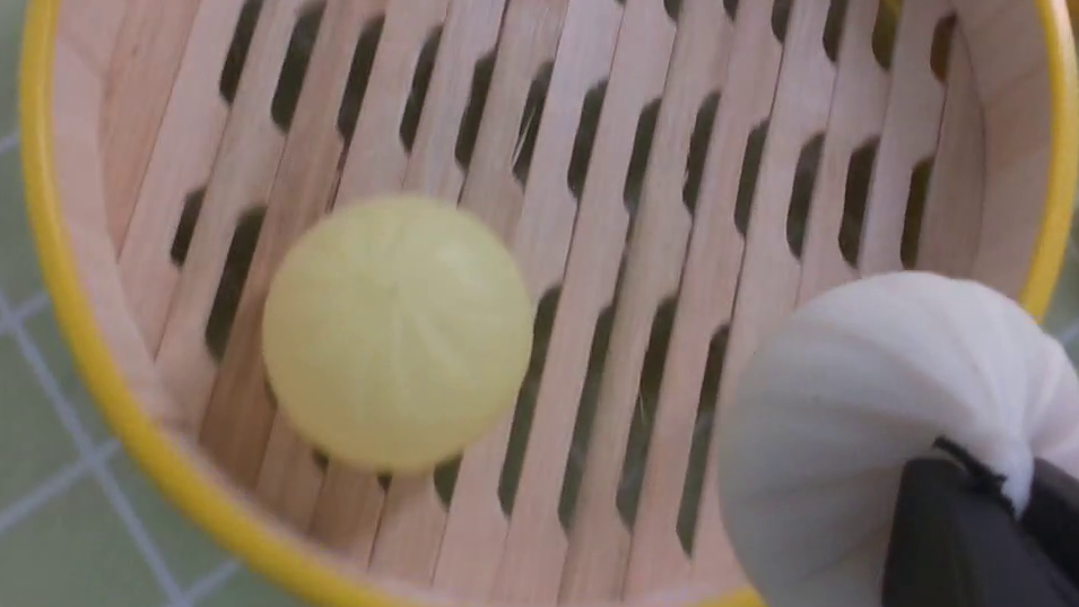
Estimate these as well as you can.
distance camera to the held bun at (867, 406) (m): 0.107
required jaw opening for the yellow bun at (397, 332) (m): 0.057
